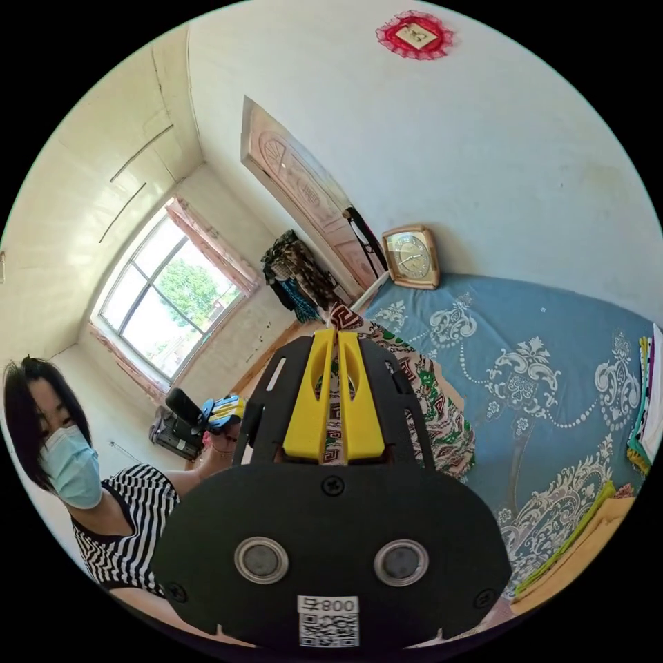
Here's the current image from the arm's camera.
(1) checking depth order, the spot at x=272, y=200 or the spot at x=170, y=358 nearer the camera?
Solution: The spot at x=272, y=200.
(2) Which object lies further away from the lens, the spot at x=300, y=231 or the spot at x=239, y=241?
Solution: The spot at x=239, y=241.
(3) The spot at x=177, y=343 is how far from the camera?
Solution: 2.58m.
